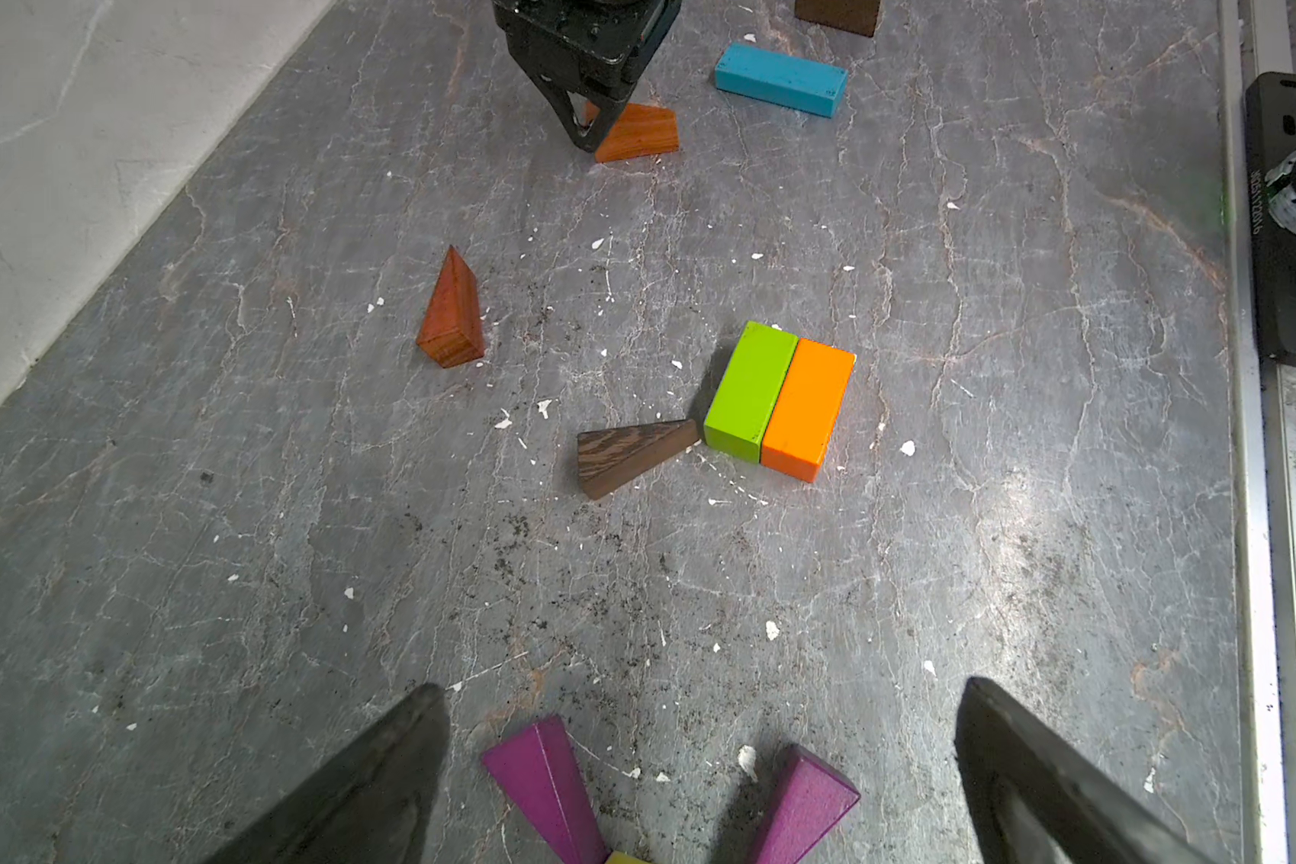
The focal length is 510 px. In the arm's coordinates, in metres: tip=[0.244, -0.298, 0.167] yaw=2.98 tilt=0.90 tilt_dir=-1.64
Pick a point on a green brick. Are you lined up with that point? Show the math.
Green brick: pixel (751, 390)
Where the gripper would land if lowered vertically: (742, 690)
Offset right in the image ≈ 0.011 m
Offset up in the image ≈ 0.127 m
Image right, in the arm's axes = (cos(yaw), sin(yaw)) = (cos(2.98), sin(2.98)) = (-0.987, 0.161)
Image up, in the arm's axes = (-sin(yaw), cos(yaw)) = (-0.161, -0.987)
Move = offset right · image right + offset up · image up = 0.011 · (-0.987, 0.161) + 0.127 · (-0.161, -0.987) = (-0.031, -0.124) m
New position = tip + move = (0.244, -0.298) + (-0.031, -0.124) = (0.213, -0.422) m
Length of the move = √((-0.031)² + (-0.124)²) = 0.128 m
Lined up (within 0.02 m)? 0.128 ≥ 0.02, so no
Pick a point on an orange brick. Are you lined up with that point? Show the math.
Orange brick: pixel (806, 409)
Where the gripper would land if lowered vertically: (742, 690)
Offset right in the image ≈ 0.037 m
Offset up in the image ≈ 0.116 m
Image right, in the arm's axes = (cos(yaw), sin(yaw)) = (cos(2.98), sin(2.98)) = (-0.987, 0.161)
Image up, in the arm's axes = (-sin(yaw), cos(yaw)) = (-0.161, -0.987)
Move = offset right · image right + offset up · image up = 0.037 · (-0.987, 0.161) + 0.116 · (-0.161, -0.987) = (-0.055, -0.109) m
New position = tip + move = (0.244, -0.298) + (-0.055, -0.109) = (0.189, -0.407) m
Length of the move = √((-0.055)² + (-0.109)²) = 0.122 m
Lined up (within 0.02 m)? 0.122 ≥ 0.02, so no
